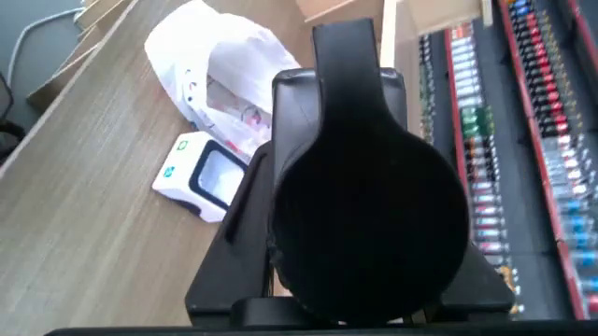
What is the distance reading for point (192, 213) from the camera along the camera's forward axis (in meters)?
0.455

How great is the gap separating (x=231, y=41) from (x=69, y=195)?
341 millimetres

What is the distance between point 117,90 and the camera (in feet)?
1.244

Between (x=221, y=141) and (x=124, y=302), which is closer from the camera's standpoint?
(x=124, y=302)

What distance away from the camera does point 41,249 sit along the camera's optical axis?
0.298 m

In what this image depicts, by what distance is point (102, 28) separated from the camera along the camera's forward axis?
930 mm

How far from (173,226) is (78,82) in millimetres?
211

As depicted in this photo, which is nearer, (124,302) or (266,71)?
(124,302)

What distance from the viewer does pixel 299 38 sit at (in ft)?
2.644

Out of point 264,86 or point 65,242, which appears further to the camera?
point 264,86

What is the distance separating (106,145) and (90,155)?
2.2 cm

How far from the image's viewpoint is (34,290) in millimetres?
290

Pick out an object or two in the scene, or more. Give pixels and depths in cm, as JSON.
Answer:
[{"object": "pack", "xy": [195, 47], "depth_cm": 40.1}]

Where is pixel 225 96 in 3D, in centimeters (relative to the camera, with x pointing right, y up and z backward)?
(-12.7, 12.5, -54.0)

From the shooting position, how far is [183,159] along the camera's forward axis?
0.405 meters

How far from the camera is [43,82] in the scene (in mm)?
875

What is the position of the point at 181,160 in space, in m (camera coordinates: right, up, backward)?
(-0.154, 0.009, -0.406)

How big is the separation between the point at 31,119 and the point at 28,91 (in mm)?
79
